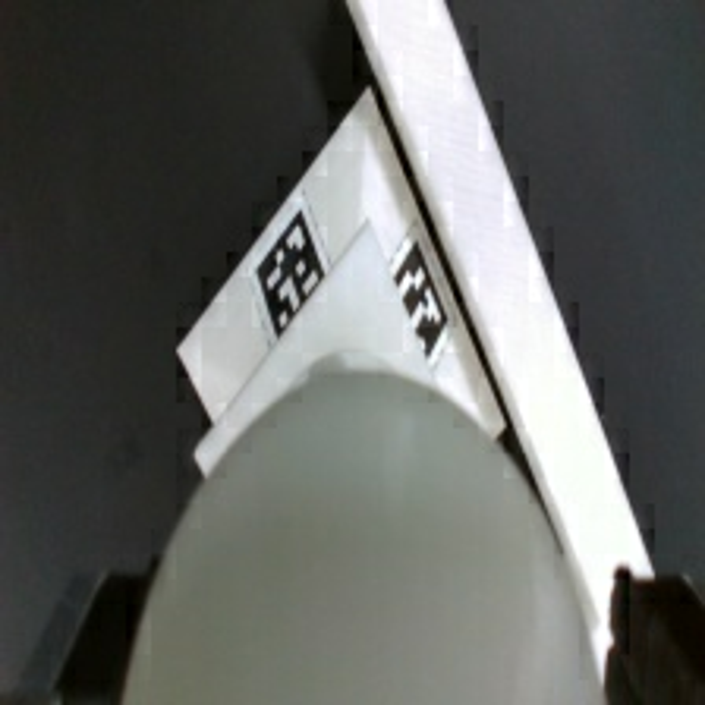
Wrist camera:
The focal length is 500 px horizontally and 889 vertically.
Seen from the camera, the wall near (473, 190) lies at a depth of 15 centimeters.
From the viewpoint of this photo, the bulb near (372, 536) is 7 centimeters away.
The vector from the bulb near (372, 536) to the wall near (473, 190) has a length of 10 centimeters.
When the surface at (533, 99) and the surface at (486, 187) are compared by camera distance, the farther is the surface at (533, 99).
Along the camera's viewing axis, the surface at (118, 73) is 17 centimeters out.
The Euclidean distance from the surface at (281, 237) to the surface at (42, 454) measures 11 centimeters.
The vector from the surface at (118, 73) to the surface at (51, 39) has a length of 2 centimeters.
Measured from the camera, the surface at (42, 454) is 19 centimeters away.
